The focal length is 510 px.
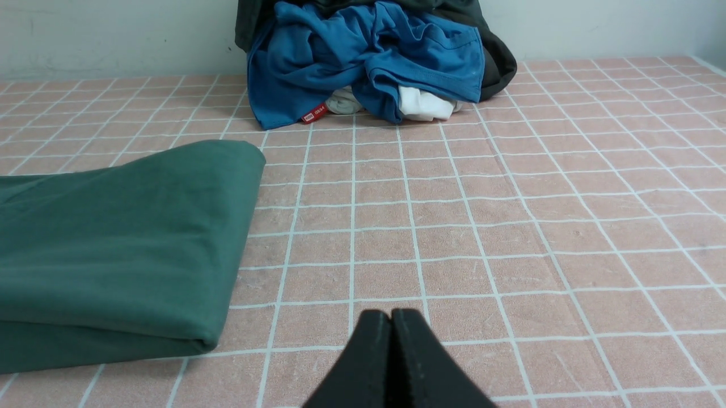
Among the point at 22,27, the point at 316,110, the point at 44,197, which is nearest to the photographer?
the point at 44,197

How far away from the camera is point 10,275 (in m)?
0.312

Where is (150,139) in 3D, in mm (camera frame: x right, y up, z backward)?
(-245, 81, -567)

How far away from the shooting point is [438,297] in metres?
0.344

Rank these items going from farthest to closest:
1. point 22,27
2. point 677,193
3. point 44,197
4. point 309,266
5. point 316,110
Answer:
point 22,27, point 316,110, point 677,193, point 44,197, point 309,266

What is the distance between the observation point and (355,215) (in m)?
0.430

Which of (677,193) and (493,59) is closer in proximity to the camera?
(677,193)

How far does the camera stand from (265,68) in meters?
0.580

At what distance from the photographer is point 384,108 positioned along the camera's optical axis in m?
0.574

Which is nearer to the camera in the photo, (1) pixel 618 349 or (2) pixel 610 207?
(1) pixel 618 349

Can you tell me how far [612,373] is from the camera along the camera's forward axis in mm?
292

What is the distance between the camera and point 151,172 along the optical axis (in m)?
0.406

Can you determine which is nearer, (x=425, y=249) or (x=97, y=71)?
(x=425, y=249)

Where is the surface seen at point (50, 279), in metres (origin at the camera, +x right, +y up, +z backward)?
(-0.192, -0.040, -0.308)

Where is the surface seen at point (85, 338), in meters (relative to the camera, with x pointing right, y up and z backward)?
(-0.166, -0.072, -0.298)

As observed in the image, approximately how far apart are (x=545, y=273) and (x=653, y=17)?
555 millimetres

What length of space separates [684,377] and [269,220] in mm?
306

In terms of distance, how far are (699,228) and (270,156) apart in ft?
1.264

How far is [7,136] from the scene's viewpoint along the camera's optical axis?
587 mm

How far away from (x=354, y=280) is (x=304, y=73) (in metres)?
0.286

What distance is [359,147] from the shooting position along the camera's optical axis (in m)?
0.535

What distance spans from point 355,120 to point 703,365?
0.412 m

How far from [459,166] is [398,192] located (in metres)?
0.077
